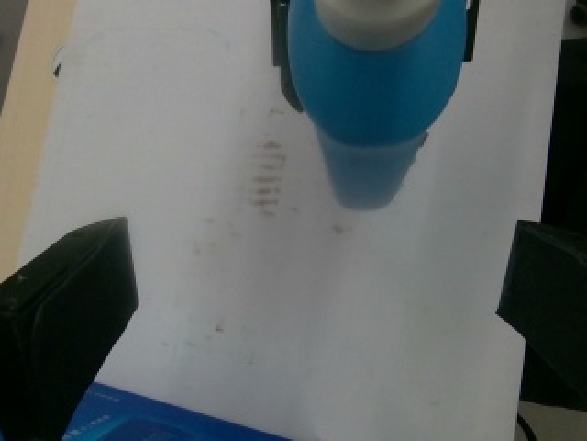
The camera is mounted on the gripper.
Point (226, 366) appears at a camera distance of 36.5 cm.
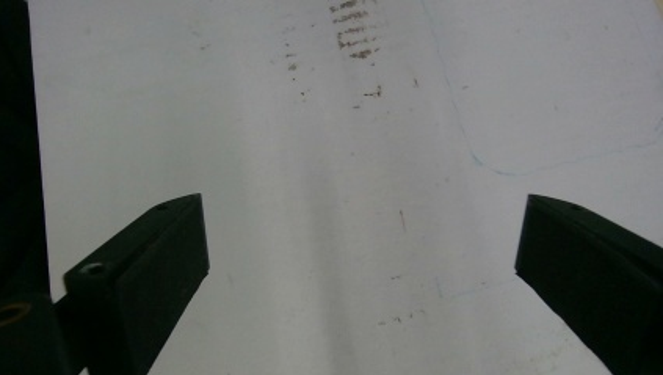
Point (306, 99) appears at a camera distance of 25.4 cm.
